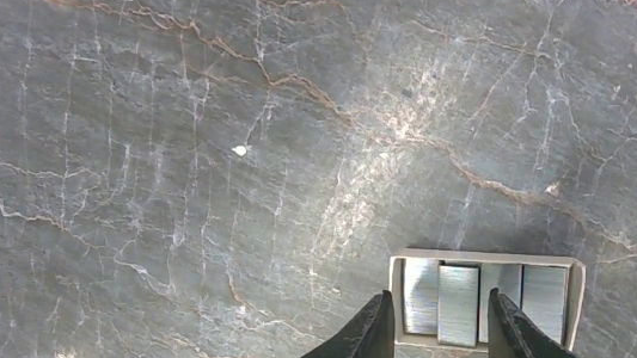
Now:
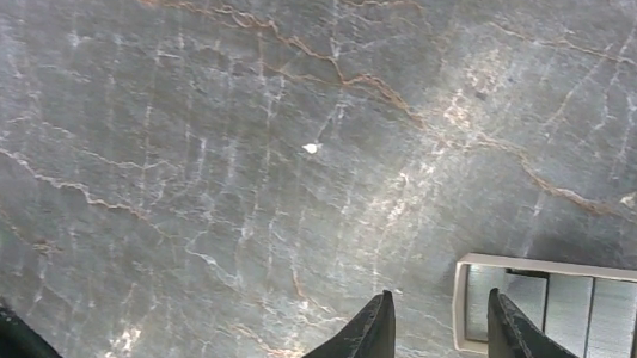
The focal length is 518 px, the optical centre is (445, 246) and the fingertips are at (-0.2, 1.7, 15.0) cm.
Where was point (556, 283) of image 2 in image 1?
[488, 272]
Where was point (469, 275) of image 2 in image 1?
[404, 269]
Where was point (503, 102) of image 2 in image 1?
[429, 98]
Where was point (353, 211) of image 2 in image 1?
[286, 212]
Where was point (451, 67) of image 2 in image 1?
[376, 65]
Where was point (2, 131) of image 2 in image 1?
out of view
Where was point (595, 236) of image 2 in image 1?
[524, 226]
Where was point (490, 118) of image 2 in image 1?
[417, 115]
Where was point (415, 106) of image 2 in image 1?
[343, 105]
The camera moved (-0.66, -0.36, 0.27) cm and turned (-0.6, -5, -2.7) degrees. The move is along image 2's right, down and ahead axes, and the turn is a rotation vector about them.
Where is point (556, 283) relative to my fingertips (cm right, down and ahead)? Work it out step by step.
Same point in image 1: (488, 272)
Lens distortion: small
Without the rotation = (488, 272) rotated by (0.6, 5, 2.7) degrees = (533, 270)
Shift in x = 533 - 556 = -23 px
Pixels from centre = 533 - 445 = 88 px
Depth = (focal length * move right - pixels from centre * move ahead) / shift = (518 * (-0.66) - 88 * 0.27) / (-23) = (-341.88 - 23.76) / (-23) = -365.64 / (-23) = 15.9 cm
Right of the camera = (x - centre x) * depth / focal length = (556 - 445) * 15.9 / 518 = 3.4 cm
Down from the camera = (y - centre y) * depth / focal length = (283 - 246) * 15.9 / 518 = 1.1 cm
From the fingertips = (right, down, depth) - fingertips = (3.4, 1.1, 15.9) - (-0.2, 1.7, 15.0) = (3.6, -0.6, 0.9) cm
Between the fingers? maybe
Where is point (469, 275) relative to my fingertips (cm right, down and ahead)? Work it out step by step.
Same point in image 1: (404, 269)
Lens distortion: small
Without the rotation = (404, 269) rotated by (0.6, 5, 2.7) degrees = (448, 263)
Shift in x = 448 - 469 = -21 px
Pixels from centre = 448 - 445 = 3 px
Depth = (focal length * move right - pixels from centre * move ahead) / shift = (518 * (-0.66) - 3 * 0.27) / (-21) = (-341.88 - 0.81) / (-21) = -342.69 / (-21) = 16.3 cm
Right of the camera = (x - centre x) * depth / focal length = (469 - 445) * 16.3 / 518 = 0.8 cm
Down from the camera = (y - centre y) * depth / focal length = (275 - 246) * 16.3 / 518 = 0.9 cm
From the fingertips = (right, down, depth) - fingertips = (0.8, 0.9, 16.3) - (-0.2, 1.7, 15.0) = (1.0, -0.8, 1.3) cm
Between the fingers? maybe
